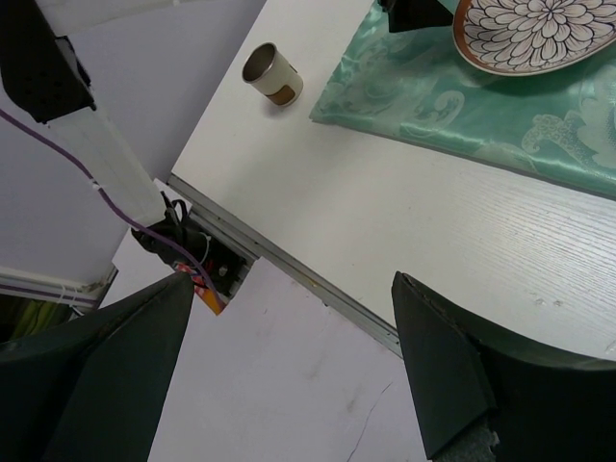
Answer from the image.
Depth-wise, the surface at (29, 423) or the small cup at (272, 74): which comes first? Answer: the surface at (29, 423)
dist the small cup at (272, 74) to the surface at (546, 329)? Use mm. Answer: approximately 524 millimeters
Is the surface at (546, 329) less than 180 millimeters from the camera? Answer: nope
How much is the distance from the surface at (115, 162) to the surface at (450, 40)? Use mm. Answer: approximately 466 millimeters
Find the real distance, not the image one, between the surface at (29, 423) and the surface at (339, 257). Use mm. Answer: approximately 459 millimeters
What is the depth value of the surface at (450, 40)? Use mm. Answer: approximately 503 millimeters
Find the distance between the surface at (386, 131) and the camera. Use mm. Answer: approximately 520 millimeters
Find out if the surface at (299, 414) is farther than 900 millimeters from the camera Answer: nope
